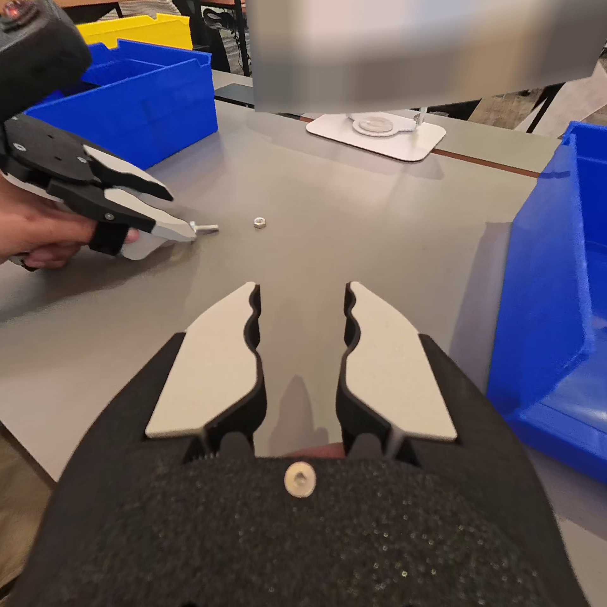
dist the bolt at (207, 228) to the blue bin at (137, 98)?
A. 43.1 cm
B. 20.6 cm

B

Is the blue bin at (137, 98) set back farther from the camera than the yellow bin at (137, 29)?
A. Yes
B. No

B

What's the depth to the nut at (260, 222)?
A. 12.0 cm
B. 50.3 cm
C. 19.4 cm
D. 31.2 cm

D

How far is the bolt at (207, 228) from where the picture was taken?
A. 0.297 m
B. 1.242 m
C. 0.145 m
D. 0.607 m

A

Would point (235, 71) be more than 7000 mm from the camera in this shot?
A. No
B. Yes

A

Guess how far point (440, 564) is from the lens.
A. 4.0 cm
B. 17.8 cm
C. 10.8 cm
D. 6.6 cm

A

